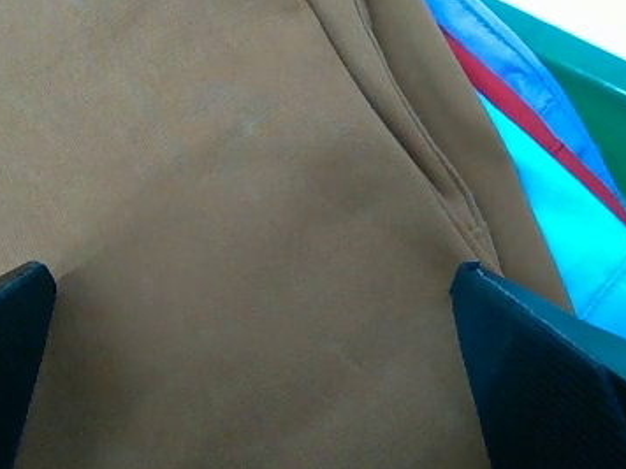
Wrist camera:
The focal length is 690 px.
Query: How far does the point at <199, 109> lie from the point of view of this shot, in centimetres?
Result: about 16.4 cm
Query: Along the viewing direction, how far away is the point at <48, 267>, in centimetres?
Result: about 15.6 cm
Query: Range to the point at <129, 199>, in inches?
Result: about 6.3 in
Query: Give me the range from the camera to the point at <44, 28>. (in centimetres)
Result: about 16.6 cm
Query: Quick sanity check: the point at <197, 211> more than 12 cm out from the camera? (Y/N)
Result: Y
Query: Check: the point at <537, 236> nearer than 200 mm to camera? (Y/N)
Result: Y
